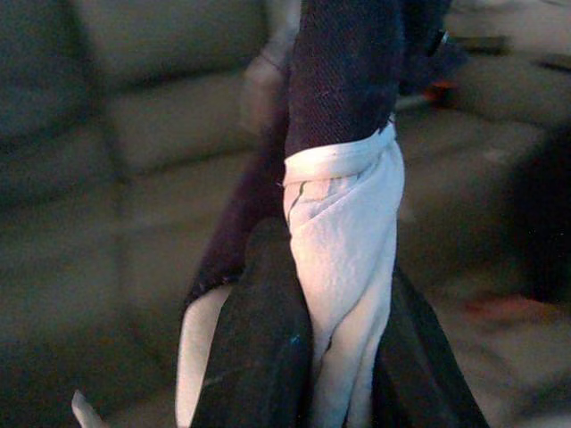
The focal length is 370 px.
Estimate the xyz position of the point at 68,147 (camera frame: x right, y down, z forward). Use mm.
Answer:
(-556, -165, 917)

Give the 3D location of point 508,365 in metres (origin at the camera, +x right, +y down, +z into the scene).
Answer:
(0.525, 0.362, 0.843)

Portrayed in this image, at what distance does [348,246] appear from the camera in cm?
6.1

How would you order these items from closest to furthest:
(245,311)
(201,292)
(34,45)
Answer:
(245,311) < (201,292) < (34,45)

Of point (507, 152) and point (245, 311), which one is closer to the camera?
point (245, 311)

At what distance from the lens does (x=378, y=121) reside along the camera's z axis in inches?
2.58

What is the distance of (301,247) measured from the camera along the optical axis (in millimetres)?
63

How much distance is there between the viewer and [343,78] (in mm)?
62

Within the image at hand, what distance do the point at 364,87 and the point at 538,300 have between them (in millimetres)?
1138

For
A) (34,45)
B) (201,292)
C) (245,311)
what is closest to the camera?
(245,311)

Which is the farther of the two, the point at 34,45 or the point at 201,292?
the point at 34,45

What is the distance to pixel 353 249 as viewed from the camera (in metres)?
0.061

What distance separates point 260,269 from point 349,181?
0.076 feet

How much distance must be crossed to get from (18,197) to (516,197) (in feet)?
4.001

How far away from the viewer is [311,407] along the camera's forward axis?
6.0 cm

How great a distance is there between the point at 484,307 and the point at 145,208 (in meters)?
0.913

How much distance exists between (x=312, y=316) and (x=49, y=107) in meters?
1.056

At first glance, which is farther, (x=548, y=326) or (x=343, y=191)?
(x=548, y=326)

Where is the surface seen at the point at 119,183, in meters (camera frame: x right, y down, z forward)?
(-0.440, -0.077, 0.954)

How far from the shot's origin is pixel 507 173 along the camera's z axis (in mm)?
866

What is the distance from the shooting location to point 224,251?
104 mm

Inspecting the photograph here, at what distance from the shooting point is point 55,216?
2.746ft

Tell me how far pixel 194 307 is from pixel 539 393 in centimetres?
100.0
